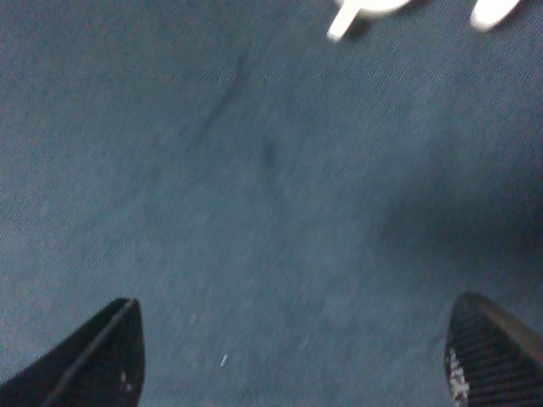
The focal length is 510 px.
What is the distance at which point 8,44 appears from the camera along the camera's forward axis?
1.074 ft

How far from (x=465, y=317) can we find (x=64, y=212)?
298mm

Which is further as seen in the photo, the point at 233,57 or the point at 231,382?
the point at 231,382

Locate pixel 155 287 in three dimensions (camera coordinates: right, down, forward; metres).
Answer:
(-0.083, 0.055, 0.356)

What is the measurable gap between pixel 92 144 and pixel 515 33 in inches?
10.72

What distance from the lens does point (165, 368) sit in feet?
1.207

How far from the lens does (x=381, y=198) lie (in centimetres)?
33.6

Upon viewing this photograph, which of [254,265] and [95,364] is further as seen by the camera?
[254,265]

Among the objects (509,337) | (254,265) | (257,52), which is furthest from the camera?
(254,265)

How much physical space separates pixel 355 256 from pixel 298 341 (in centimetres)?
7.3

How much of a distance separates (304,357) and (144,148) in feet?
0.588

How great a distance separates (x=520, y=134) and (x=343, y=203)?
11.7 centimetres

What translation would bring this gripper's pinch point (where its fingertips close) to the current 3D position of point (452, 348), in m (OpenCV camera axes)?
(0.039, 0.004, 0.000)

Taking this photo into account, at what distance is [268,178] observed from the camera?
13.26 inches

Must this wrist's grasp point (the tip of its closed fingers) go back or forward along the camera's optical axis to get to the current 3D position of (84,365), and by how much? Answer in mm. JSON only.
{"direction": "back", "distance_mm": 30}

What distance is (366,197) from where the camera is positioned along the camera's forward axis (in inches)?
13.22

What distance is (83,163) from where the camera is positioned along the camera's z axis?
0.341 metres

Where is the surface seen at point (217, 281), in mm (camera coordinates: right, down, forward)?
(-40, 51, 353)

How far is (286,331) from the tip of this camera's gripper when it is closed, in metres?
0.241

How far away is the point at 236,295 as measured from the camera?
0.354 metres

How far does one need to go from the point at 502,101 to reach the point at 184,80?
7.79 inches

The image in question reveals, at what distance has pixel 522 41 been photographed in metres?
0.312

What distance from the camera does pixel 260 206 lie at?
341 millimetres

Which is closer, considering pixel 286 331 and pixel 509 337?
pixel 509 337

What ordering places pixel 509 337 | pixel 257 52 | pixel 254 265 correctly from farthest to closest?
pixel 254 265 > pixel 257 52 > pixel 509 337

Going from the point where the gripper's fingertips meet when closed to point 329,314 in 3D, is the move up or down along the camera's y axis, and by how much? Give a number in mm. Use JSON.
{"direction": "down", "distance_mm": 44}

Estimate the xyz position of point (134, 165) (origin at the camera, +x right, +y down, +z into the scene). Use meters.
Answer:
(-0.093, -0.027, 0.339)
